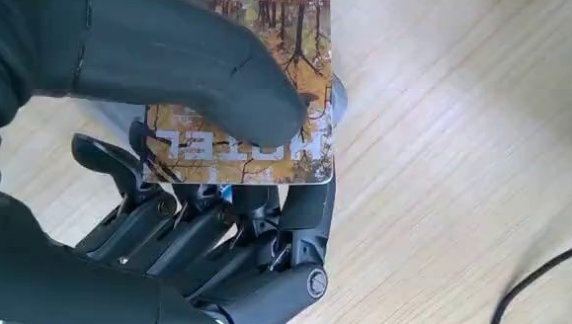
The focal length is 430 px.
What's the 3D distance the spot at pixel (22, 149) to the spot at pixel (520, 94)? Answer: about 10.0 in
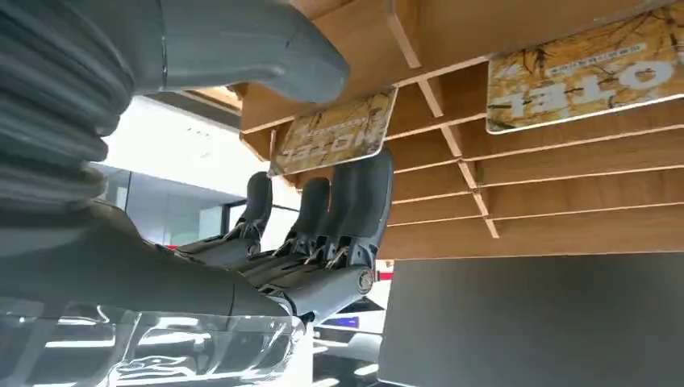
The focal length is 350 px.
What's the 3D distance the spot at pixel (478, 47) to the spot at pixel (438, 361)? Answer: about 9.6 in
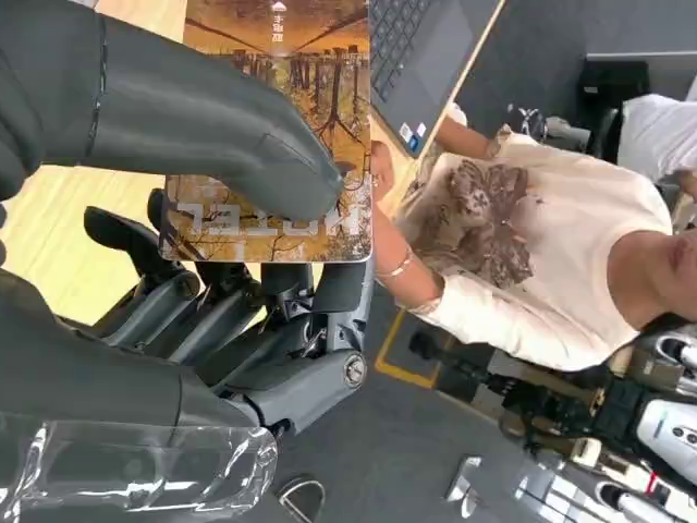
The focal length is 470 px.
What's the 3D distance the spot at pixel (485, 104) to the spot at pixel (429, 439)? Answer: about 72.1 in
